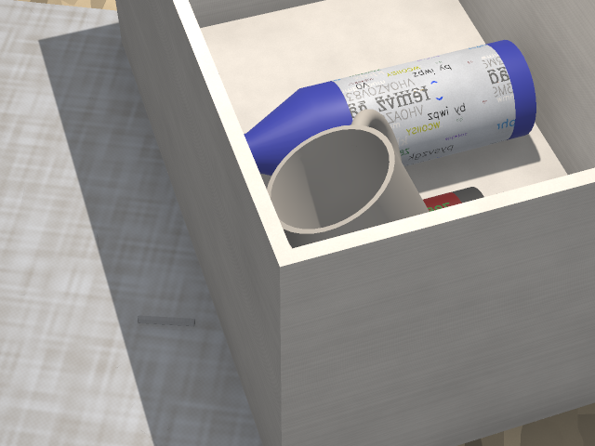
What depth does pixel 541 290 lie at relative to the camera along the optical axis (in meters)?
0.54

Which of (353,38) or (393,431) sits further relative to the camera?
(353,38)

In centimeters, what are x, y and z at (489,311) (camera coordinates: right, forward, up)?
(9.0, 53.6, -4.2)

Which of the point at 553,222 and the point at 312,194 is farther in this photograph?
the point at 312,194

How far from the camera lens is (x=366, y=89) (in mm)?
721

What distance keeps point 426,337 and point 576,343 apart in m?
0.10

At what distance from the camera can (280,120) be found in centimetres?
71.8

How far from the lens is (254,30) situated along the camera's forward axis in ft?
2.79

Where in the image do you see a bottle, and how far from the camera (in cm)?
(414, 105), 72.0 cm

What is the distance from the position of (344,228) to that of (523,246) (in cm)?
10.1

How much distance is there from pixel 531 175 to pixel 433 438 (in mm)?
219

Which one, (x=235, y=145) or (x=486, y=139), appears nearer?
(x=235, y=145)

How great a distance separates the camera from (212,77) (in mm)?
515

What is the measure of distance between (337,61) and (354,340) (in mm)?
357

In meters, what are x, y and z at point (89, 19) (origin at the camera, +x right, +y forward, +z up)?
(-0.156, 0.859, 0.153)

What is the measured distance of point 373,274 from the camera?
47.8cm

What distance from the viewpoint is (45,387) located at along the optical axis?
2.188 feet

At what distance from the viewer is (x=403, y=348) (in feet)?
1.76
